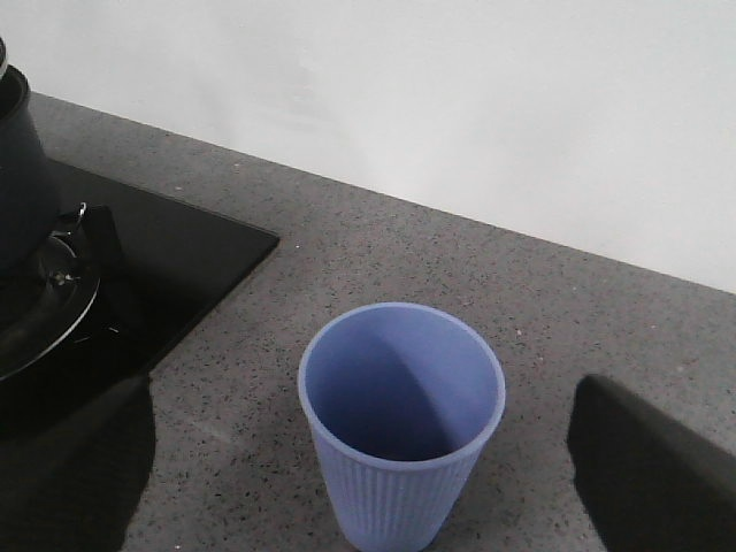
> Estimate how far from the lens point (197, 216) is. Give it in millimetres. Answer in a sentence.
From where the picture was taken, point (197, 216) is about 476 mm away.
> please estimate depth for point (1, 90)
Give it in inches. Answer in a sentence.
The range from the camera to point (1, 90) is 13.1 in.
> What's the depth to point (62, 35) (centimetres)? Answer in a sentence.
From the lens, point (62, 35) is about 58.4 cm away.
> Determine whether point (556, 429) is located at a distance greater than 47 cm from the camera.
nope
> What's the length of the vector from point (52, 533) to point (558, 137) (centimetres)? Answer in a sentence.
Point (52, 533) and point (558, 137) are 41.4 cm apart.
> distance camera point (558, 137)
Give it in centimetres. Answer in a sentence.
The camera is separated from point (558, 137) by 42.1 cm.
